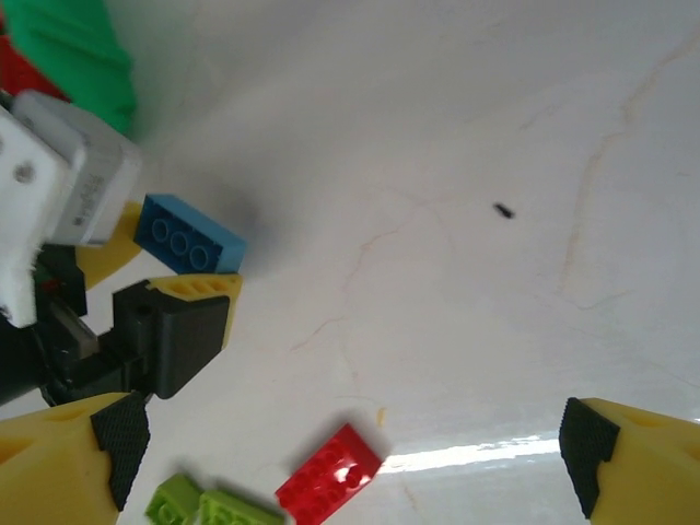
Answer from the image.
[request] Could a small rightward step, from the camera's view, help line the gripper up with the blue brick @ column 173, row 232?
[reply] No.
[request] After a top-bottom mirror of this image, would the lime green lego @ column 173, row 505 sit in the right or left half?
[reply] Left.
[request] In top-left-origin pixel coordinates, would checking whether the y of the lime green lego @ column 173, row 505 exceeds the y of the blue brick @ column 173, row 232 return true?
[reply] Yes.
